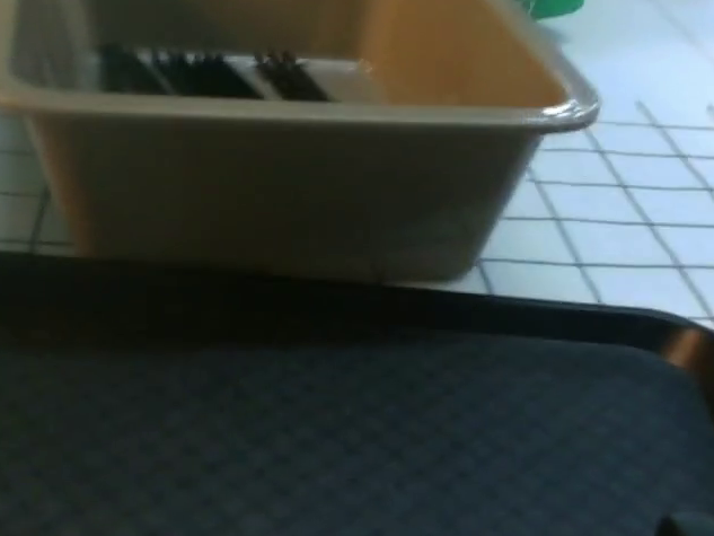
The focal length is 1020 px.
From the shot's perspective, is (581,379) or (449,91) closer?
(581,379)

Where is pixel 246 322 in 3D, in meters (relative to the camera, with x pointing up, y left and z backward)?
(-0.020, 0.041, -0.378)

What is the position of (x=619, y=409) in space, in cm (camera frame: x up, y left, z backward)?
(-4.9, -9.2, -35.2)

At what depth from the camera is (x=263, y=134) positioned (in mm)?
357

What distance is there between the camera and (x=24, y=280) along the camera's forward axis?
14.98 inches

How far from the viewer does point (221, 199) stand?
0.379 metres

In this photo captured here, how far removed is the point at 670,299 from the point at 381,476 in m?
0.172

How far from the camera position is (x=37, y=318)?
369 mm

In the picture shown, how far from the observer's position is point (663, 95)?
0.620 metres

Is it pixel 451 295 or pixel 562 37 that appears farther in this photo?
pixel 562 37

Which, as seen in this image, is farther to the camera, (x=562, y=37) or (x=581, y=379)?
(x=562, y=37)

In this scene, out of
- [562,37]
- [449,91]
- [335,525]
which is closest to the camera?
[335,525]

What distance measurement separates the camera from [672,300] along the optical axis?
0.420m

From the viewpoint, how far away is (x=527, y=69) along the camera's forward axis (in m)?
0.414

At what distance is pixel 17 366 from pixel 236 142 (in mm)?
105

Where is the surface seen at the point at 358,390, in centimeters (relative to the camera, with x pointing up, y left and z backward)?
(-4.2, 0.0, -34.9)

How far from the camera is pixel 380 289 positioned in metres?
0.387

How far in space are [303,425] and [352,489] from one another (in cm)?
3.2

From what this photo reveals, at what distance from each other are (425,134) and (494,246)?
10.0 centimetres

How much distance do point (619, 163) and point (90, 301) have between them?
0.286 metres

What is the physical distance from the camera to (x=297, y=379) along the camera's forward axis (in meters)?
0.352

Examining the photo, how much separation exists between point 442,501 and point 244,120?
5.52 inches

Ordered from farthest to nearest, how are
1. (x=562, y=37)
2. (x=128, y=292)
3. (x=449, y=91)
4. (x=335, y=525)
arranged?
(x=562, y=37)
(x=449, y=91)
(x=128, y=292)
(x=335, y=525)
